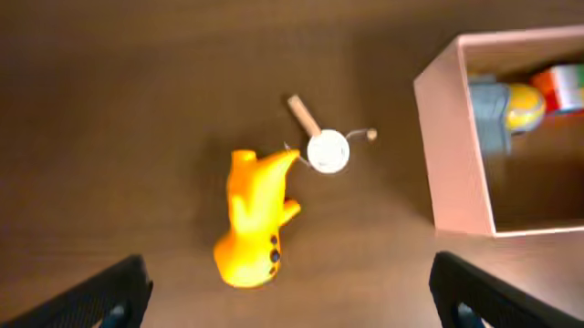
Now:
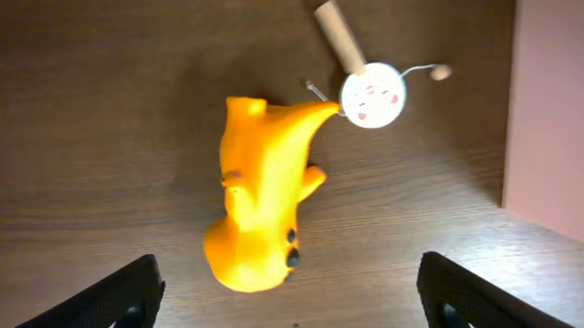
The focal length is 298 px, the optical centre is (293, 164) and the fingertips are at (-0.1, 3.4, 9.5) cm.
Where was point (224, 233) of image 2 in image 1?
[228, 241]
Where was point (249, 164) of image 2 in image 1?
[245, 188]
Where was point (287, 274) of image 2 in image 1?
[273, 269]
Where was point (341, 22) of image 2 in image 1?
[303, 106]
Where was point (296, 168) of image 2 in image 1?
[275, 192]
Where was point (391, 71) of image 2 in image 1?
[338, 134]
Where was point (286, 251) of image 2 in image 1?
[270, 250]
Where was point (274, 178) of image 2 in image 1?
[261, 197]
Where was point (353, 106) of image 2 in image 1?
[315, 157]
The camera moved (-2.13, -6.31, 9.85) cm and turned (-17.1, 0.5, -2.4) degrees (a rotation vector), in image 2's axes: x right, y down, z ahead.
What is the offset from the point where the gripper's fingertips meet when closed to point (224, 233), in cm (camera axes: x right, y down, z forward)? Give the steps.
Match in image 1: (228, 241)
Lens distortion: small
With the camera's turn undone = (228, 241) rotated by (17.1, -0.5, 2.4) degrees = (226, 148)
Disparity in y = 148 - 233 = -85 px
Pixels from centre = 148 - 164 = -16 px
Depth = (focal length * move down - pixels from centre * move ahead) / disparity = (298 * (-6.31) - (-16) * 9.85) / (-85) = (-1880.38 - (-157.6)) / (-85) = -1722.78 / (-85) = 20.3 cm
Right of the camera = (x - centre x) * depth / focal length = (224 - 293) * 20.3 / 298 = -4.7 cm
Down from the camera = (y - centre y) * depth / focal length = (233 - 164) * 20.3 / 298 = 4.7 cm
From the fingertips = (right, down, depth) - fingertips = (-4.7, 4.7, 20.3) - (-0.1, 3.4, 9.5) = (-4.6, 1.3, 10.8) cm
If I closed now, would that point be between the fingertips? no
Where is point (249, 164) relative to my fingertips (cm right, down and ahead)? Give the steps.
Match in image 1: (245, 188)
Lens distortion: small
With the camera's turn undone = (245, 188) rotated by (17.1, -0.5, 2.4) degrees = (242, 96)
Disparity in y = 96 - 164 = -68 px
Pixels from centre = 96 - 164 = -68 px
Depth = (focal length * move down - pixels from centre * move ahead) / disparity = (298 * (-6.31) - (-68) * 9.85) / (-68) = (-1880.38 - (-669.8)) / (-68) = -1210.58 / (-68) = 17.8 cm
Right of the camera = (x - centre x) * depth / focal length = (249 - 293) * 17.8 / 298 = -2.6 cm
Down from the camera = (y - centre y) * depth / focal length = (164 - 164) * 17.8 / 298 = 0.0 cm
From the fingertips = (right, down, depth) - fingertips = (-2.6, 0.0, 17.8) - (-0.1, 3.4, 9.5) = (-2.5, -3.4, 8.3) cm
If I closed now, would that point be between the fingertips? no
